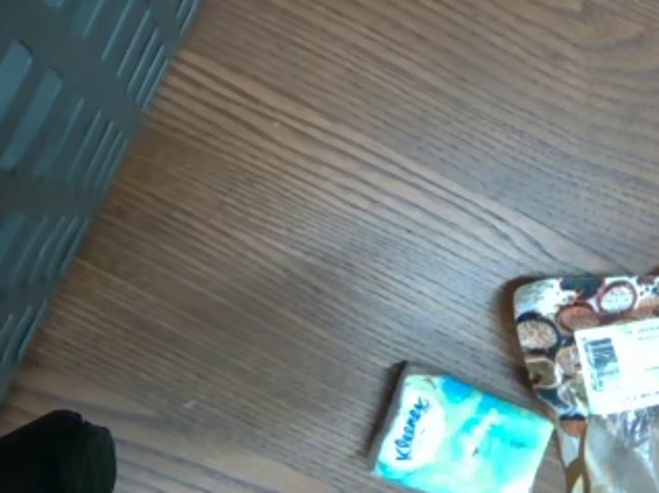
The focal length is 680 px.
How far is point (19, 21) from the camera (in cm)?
14.2
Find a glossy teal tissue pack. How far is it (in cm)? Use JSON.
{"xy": [461, 442], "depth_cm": 30.9}
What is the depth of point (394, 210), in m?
0.341
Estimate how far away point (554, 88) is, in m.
0.360
